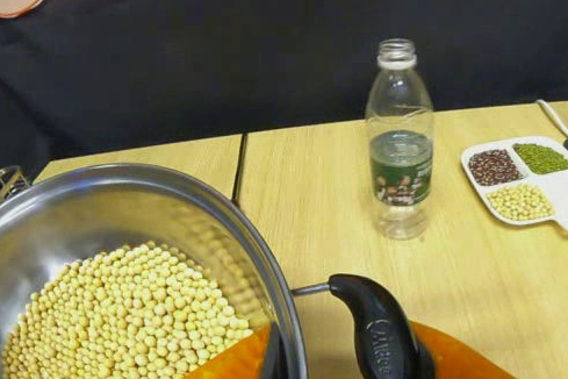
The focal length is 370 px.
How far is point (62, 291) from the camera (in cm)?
19.9
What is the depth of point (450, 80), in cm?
63.3
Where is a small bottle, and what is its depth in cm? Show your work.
Location: (397, 111)
Endpoints: (367, 138), (432, 138)
Size in pixels = 432 − 367 = 65 px
Physical size ≈ 5.5 cm
Distance = focal length × physical size / size in pixels = 370 × 5.5 / 65 = 31.3 cm
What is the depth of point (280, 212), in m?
0.437
